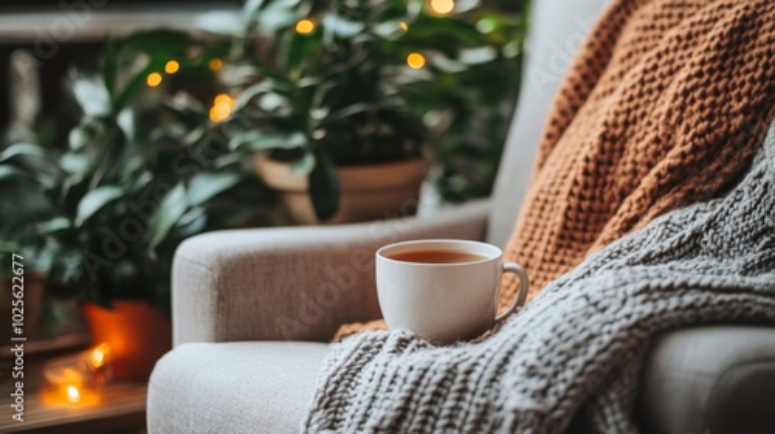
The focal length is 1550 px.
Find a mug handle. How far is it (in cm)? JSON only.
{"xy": [521, 289], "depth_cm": 132.6}
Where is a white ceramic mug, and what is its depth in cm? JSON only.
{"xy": [444, 290], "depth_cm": 126.5}
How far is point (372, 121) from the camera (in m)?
1.745
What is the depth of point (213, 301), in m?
1.463
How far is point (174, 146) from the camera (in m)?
1.751
